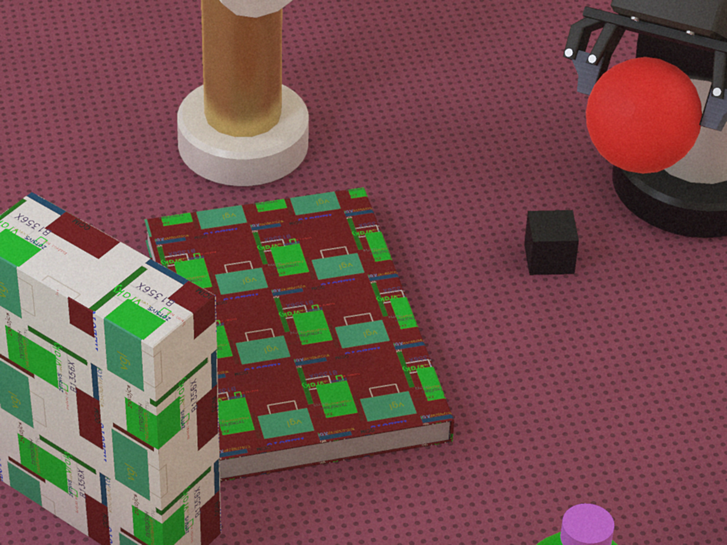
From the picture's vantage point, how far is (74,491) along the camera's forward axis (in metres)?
1.442

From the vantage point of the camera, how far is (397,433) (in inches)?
59.82

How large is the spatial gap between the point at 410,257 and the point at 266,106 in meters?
0.163

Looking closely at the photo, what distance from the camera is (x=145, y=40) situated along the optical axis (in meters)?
1.858

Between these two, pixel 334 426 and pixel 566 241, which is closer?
pixel 334 426

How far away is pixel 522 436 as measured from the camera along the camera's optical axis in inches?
60.73

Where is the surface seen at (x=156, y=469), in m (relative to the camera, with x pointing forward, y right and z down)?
(1.361, -0.127, 0.121)

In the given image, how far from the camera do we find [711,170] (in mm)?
1682

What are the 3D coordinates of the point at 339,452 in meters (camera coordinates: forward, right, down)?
(1.517, -0.016, 0.123)

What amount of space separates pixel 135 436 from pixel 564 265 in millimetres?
431

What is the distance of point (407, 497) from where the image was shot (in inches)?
59.01

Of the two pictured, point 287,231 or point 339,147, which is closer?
point 287,231

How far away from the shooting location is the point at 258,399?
5.021ft

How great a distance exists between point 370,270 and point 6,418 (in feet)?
1.035

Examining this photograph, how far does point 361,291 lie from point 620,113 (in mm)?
408

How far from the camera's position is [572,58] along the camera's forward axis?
128.9 cm
